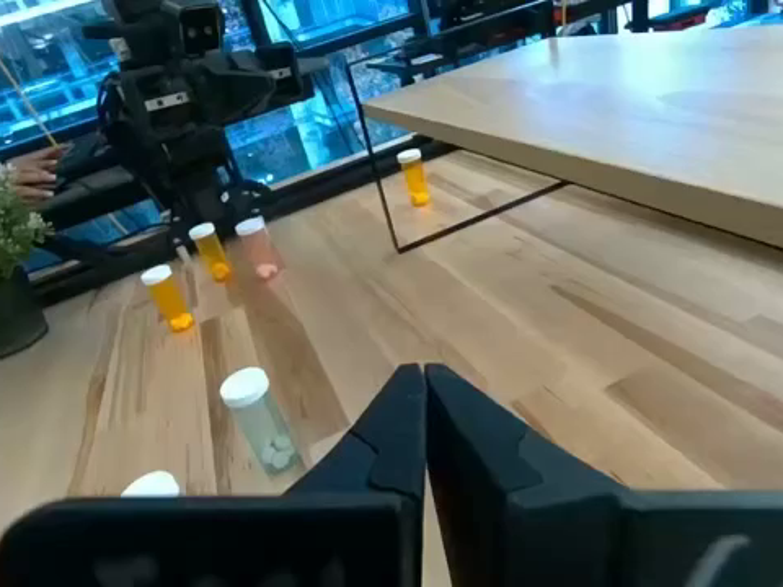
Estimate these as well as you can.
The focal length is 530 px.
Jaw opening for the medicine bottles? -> The width of the medicine bottles is 2.4 centimeters.
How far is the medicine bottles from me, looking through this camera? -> The distance from the camera to the medicine bottles comes out to 28.7 centimeters.
